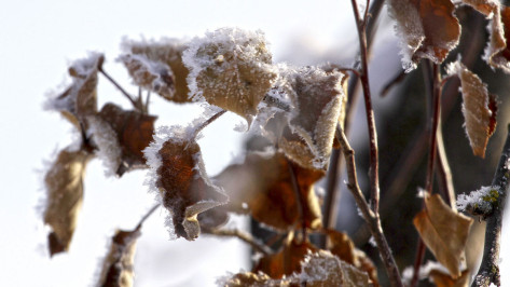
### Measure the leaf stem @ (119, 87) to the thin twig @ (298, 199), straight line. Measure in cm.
10.1 centimetres

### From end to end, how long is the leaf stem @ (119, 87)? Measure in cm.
2.6 centimetres

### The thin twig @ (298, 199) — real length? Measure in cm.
3.9 centimetres

